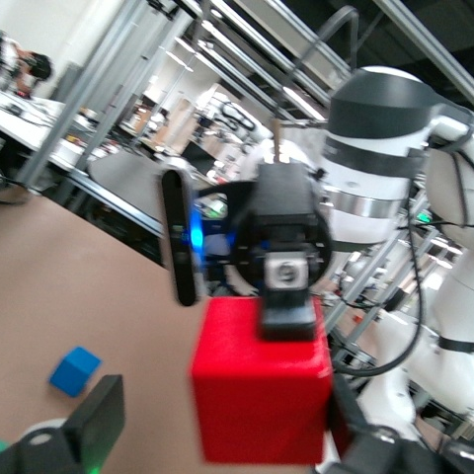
Compared with the blue block at (x=71, y=375), the red block at (x=262, y=392) is, in distance from the camera, closer.
The side of the image the red block at (x=262, y=392) must move toward to reach the blue block at (x=71, y=375) is the left.
